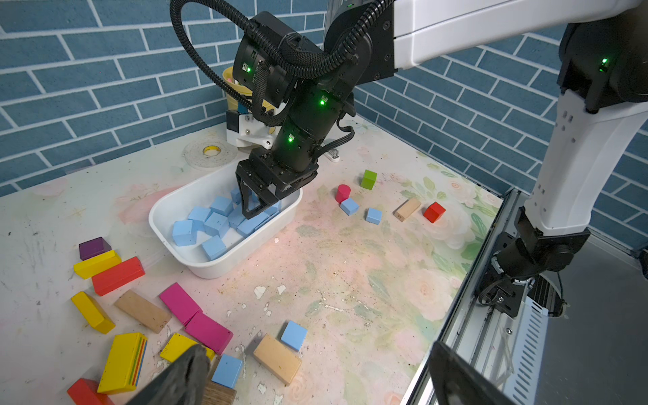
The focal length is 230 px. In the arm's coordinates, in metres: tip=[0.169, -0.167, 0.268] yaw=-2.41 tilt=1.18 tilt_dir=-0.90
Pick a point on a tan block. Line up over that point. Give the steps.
Tan block: at (277, 358)
Where the gripper would land: (287, 399)
Gap right in the image: about -0.018 m
Gap up in the image: about 0.037 m
Image right, in the arm's axes = (cos(yaw), sin(yaw)) = (cos(-2.41), sin(-2.41)) = (-0.744, -0.668)
Image up, in the arm's axes = (-sin(yaw), cos(yaw)) = (0.668, -0.744)
Move = gap right * image right + gap up * image up = -0.018 * (-0.744, -0.668) + 0.037 * (0.668, -0.744) = (0.038, -0.016) m
Target = tip + move = (0.169, -0.167) + (0.038, -0.016) = (0.207, -0.183) m
Distance to move = sqrt(0.038^2 + (-0.016)^2) = 0.041 m
Lined up to begin with (within 0.02 m)? 0.041 >= 0.02, so no
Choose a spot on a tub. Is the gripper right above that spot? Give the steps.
Tub: at (225, 267)
Where the gripper would land: (287, 399)
Gap right in the image: about -0.112 m
Gap up in the image: about 0.152 m
Image right, in the arm's axes = (cos(yaw), sin(yaw)) = (cos(-2.41), sin(-2.41)) = (-0.744, -0.668)
Image up, in the arm's axes = (-sin(yaw), cos(yaw)) = (0.668, -0.744)
Move = gap right * image right + gap up * image up = -0.112 * (-0.744, -0.668) + 0.152 * (0.668, -0.744) = (0.185, -0.038) m
Target = tip + move = (0.169, -0.167) + (0.185, -0.038) = (0.354, -0.205) m
Distance to move = sqrt(0.185^2 + (-0.038)^2) = 0.189 m
Lined up (within 0.02 m)? 0.189 >= 0.02, so no
